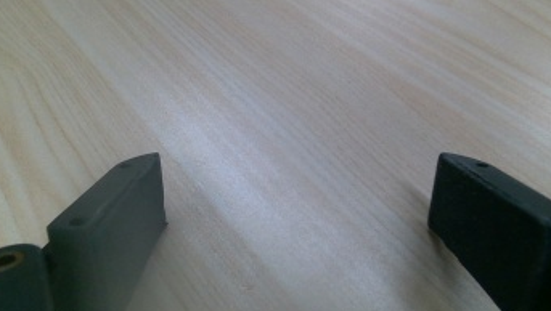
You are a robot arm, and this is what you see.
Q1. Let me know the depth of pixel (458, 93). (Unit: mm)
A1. 128 millimeters

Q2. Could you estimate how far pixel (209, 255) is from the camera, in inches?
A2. 3.9 inches

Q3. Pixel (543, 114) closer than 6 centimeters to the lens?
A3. Nope

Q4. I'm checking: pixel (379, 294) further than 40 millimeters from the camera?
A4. Yep

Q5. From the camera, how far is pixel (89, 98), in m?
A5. 0.125 meters

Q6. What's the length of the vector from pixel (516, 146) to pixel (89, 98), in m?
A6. 0.149 meters

